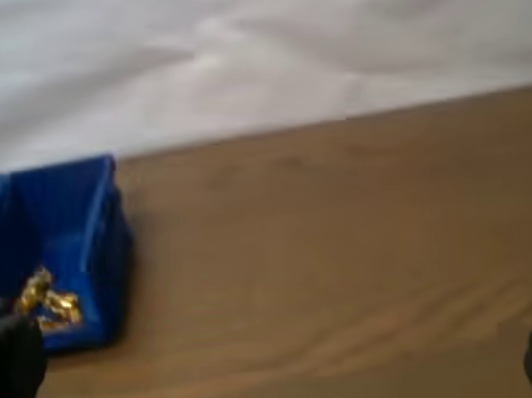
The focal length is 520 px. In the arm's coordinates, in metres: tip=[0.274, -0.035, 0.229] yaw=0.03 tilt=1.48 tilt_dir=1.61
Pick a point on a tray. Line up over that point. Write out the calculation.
Tray: at (111, 261)
Going straight down, the gripper lands: below the picture
Gap right in the picture ≈ -0.173 m
Gap up in the picture ≈ 0.229 m
Picture right, in the arm's axes = (cos(yaw), sin(yaw)) = (cos(0.03), sin(0.03)) = (1.000, 0.030)
Picture up, in the arm's axes = (-sin(yaw), cos(yaw)) = (-0.030, 1.000)
Move = gap right × picture right + gap up × picture up = -0.173 × (1.000, 0.030) + 0.229 × (-0.030, 1.000) = (-0.180, 0.224) m
Goal = tip + move = (0.274, -0.035) + (-0.180, 0.224) = (0.094, 0.189) m
Length of the move = √((-0.180)² + 0.224²) = 0.287 m
Lined up to begin with (within 0.02 m)? 0.287 ≥ 0.02, so no
